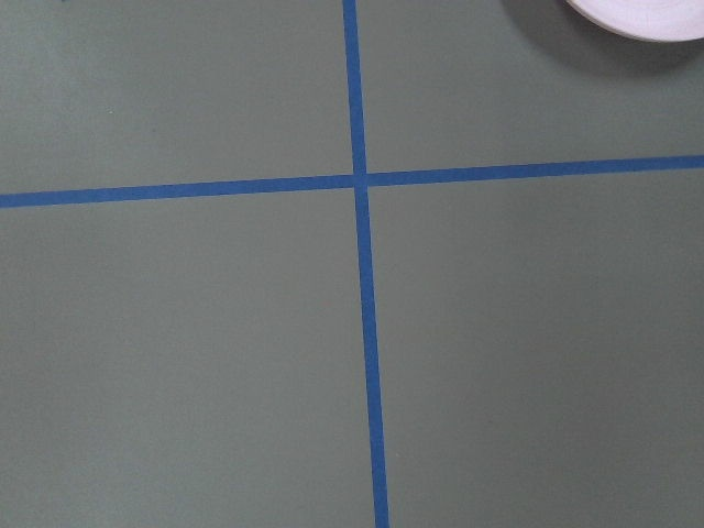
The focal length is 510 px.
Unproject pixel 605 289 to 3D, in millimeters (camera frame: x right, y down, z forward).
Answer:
(193, 18, 389)

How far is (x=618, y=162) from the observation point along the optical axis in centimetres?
39.3

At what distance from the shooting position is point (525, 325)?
387mm

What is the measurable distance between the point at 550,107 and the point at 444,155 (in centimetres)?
9.1

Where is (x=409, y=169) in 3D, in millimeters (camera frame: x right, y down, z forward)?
(44, -74, 391)

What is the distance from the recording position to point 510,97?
39.4 centimetres

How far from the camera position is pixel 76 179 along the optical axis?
0.387 m

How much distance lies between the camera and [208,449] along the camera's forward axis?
381 mm

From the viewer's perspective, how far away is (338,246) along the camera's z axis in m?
0.388

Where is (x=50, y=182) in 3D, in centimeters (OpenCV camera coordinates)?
(-22.9, -6.4, 38.7)

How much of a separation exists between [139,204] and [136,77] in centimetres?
9.8

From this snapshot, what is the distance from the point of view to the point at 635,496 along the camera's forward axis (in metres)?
0.383

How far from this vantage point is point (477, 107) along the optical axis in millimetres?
394

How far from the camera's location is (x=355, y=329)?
0.386 meters

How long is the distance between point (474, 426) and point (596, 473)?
99mm

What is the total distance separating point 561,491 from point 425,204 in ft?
0.785

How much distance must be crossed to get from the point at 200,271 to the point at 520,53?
0.298 meters

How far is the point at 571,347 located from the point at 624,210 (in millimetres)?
113
